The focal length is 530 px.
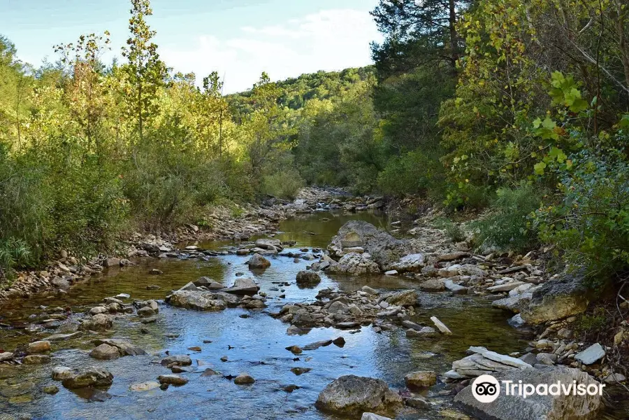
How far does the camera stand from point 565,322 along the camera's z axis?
24.8 ft

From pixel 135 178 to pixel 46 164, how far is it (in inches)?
182

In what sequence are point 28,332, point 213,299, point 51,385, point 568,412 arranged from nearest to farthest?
point 568,412
point 51,385
point 28,332
point 213,299

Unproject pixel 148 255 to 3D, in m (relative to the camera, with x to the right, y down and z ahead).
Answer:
(-4.73, 1.28, 15.20)

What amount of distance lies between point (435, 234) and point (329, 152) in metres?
31.8

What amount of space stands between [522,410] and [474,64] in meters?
5.91

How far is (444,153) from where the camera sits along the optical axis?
23.4 m

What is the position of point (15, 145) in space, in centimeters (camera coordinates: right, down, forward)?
(-865, -185, 1544)

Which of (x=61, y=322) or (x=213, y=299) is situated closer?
(x=61, y=322)

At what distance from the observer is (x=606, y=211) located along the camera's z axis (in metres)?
6.14

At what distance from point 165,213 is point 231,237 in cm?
269

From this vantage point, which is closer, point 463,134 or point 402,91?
point 463,134

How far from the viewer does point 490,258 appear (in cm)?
1335

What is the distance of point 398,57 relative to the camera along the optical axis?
26594 millimetres

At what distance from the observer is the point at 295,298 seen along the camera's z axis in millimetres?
10609

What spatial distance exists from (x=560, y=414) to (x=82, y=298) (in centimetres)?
850

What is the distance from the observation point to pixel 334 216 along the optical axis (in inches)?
1117

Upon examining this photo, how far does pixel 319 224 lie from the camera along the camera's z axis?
2459cm

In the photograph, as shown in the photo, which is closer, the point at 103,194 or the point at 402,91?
the point at 103,194

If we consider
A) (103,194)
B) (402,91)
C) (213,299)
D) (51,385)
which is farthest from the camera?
(402,91)

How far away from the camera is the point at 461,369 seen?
247 inches

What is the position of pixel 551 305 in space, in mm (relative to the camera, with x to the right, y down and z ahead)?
(3461, 1391, 7781)

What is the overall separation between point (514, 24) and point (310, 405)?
557 centimetres
